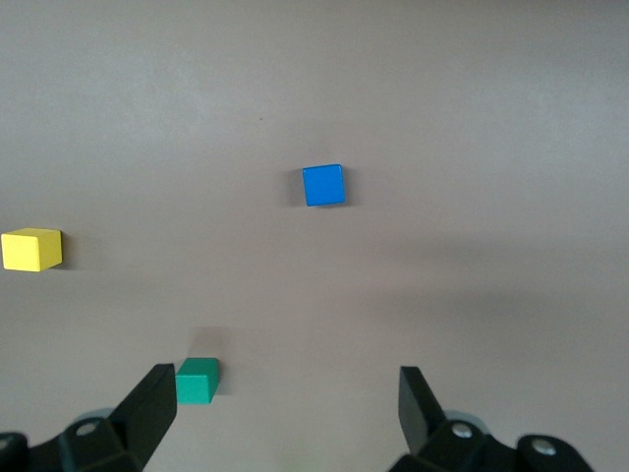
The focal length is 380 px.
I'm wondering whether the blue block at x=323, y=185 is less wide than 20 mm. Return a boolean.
false

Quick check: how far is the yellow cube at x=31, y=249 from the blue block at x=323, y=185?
403 mm

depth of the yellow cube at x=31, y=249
509 mm

